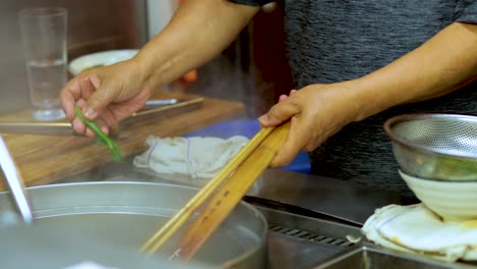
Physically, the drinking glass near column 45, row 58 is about 16 cm in length.
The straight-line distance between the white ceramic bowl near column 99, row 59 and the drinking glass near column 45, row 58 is 8 cm.
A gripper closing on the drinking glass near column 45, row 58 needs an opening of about 6 cm.
